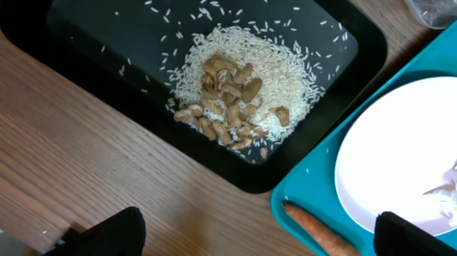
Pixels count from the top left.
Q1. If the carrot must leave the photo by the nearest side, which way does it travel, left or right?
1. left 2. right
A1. 2.

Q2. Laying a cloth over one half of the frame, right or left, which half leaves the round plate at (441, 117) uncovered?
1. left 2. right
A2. 1.

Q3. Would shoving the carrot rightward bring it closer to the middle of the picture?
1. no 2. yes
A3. 1.

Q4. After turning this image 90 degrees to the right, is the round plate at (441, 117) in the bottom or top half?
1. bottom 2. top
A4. 1.

